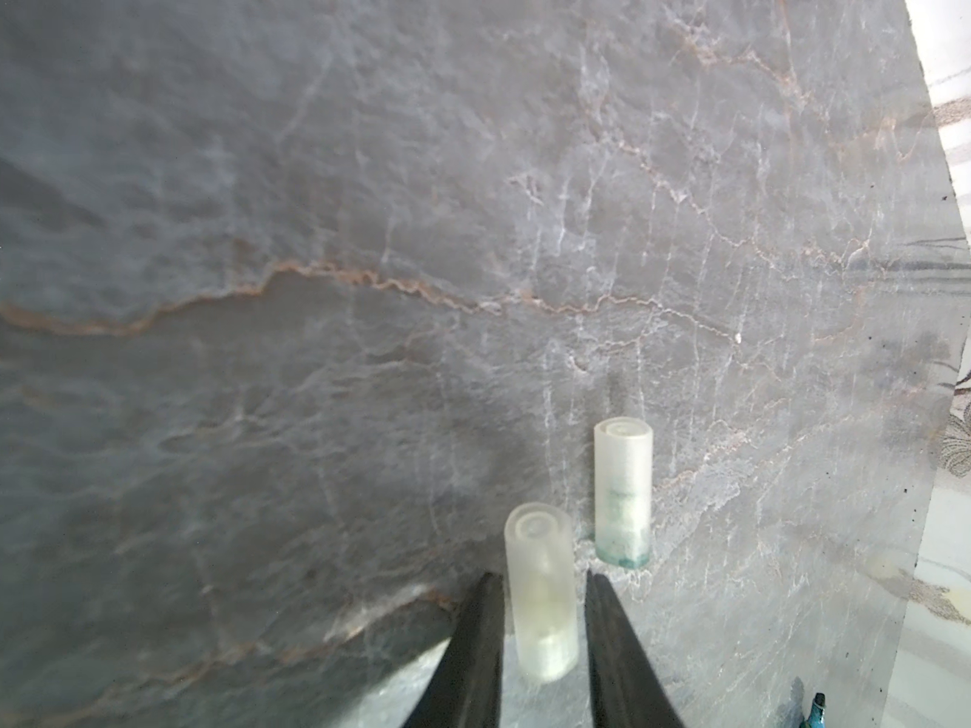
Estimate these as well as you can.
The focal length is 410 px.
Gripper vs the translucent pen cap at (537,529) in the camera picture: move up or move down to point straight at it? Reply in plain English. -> Go up to aim at the translucent pen cap at (537,529).
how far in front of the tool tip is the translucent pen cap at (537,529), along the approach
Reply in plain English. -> 0.8 cm in the pointing direction.
